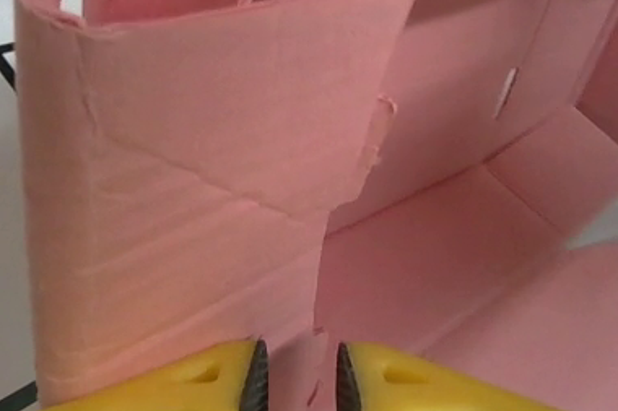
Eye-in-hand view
Q1. How far are the fingers' ends from the pink paper box near column 322, row 117, in cm? Roughly is fine. Reply in plain English.
A1. It measures 4 centimetres.

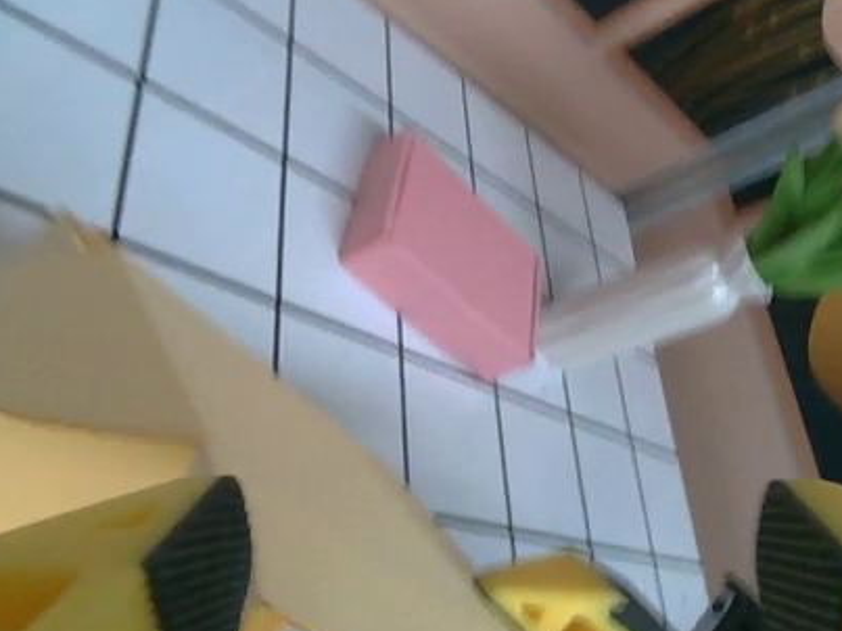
Q2. How far are the fingers' ends from the pink box near column 427, row 247, in cm? Roughly is fine. Reply in plain English.
A2. It measures 43 centimetres.

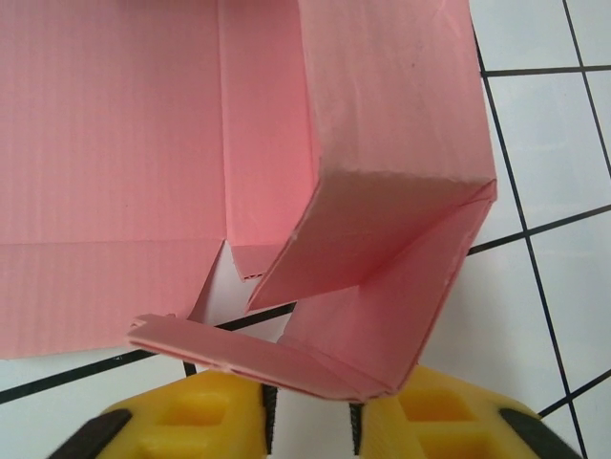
Q3. How far are the fingers' ends from the paper box near column 334, row 207, in cm? Roughly is fine. Reply in plain English.
A3. It measures 5 centimetres.

